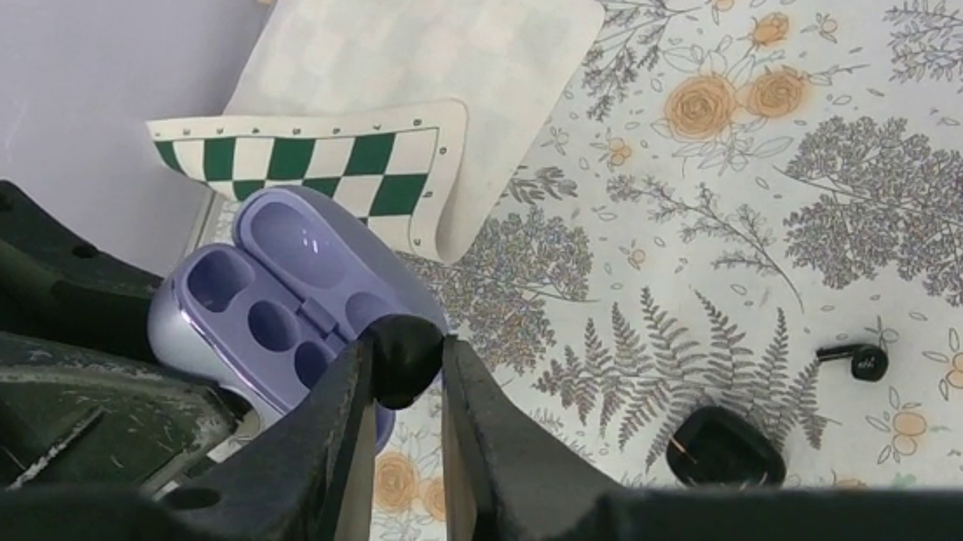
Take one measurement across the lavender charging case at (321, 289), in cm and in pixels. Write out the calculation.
Physical span ≈ 5.0 cm
Edges: (221, 385), (377, 237)
Span in pixels = √((377 − 221)² + (385 − 237)²) = 215 px
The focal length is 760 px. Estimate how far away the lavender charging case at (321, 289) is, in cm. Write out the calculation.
Distance = focal length × physical span / span in pixels = 760 × 5.0 / 215 = 17.7 cm
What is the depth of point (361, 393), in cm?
11.5
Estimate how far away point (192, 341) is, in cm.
16.5
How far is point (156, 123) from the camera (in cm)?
66.8
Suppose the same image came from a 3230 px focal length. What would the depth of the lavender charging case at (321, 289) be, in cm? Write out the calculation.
Distance = focal length × physical span / span in pixels = 3230 × 5.0 / 215 = 75.1 cm
